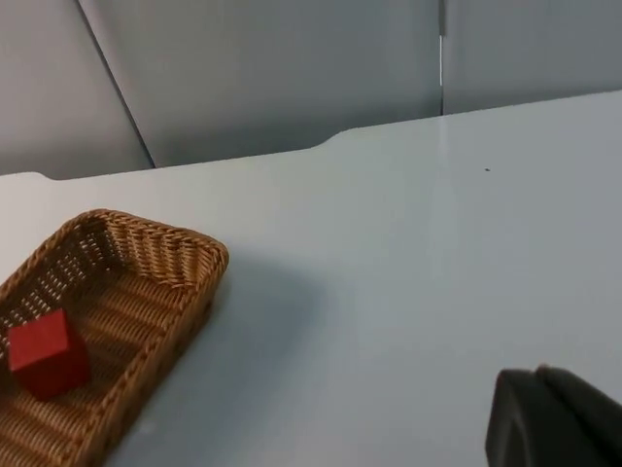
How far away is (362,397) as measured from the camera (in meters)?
0.498

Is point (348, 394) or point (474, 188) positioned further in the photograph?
point (474, 188)

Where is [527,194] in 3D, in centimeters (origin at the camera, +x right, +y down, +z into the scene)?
(23.1, -6.0, 63.5)

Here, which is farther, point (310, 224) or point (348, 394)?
point (310, 224)

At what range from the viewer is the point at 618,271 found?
54.4 centimetres

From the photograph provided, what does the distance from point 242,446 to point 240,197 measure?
0.321 m

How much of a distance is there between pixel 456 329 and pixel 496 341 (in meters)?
0.035

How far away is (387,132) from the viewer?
0.757m

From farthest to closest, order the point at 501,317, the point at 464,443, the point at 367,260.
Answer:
1. the point at 367,260
2. the point at 501,317
3. the point at 464,443

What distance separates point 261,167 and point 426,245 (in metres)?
0.251

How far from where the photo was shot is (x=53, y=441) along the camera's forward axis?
0.510m

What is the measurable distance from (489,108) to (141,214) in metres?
0.474

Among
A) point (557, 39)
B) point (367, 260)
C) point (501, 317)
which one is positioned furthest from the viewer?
point (557, 39)

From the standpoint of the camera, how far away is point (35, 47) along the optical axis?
738mm

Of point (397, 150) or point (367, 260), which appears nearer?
point (367, 260)

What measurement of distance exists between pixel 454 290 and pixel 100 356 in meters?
0.341

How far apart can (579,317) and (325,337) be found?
0.731 ft

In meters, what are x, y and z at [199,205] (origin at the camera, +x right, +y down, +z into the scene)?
(-0.134, -0.054, 0.719)

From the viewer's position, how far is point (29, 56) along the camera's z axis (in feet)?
2.450

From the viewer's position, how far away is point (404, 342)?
0.530 m

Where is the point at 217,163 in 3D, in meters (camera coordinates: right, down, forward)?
(-0.121, -0.113, 0.774)

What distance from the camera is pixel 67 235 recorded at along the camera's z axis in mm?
614

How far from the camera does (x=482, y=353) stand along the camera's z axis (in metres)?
0.508
